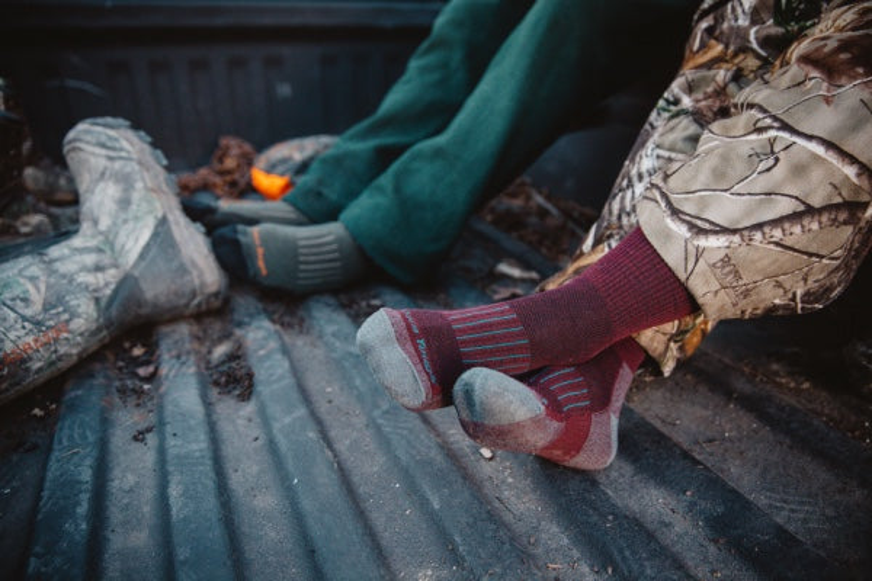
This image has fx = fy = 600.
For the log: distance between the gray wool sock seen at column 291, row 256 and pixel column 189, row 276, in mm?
136 millimeters
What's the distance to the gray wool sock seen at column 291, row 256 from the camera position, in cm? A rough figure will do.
85 centimeters
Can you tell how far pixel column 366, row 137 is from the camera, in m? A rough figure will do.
1.02 meters
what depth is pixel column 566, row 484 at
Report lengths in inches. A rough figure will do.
25 inches
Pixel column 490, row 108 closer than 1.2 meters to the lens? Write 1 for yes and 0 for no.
1
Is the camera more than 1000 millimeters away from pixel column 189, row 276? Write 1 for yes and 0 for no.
0
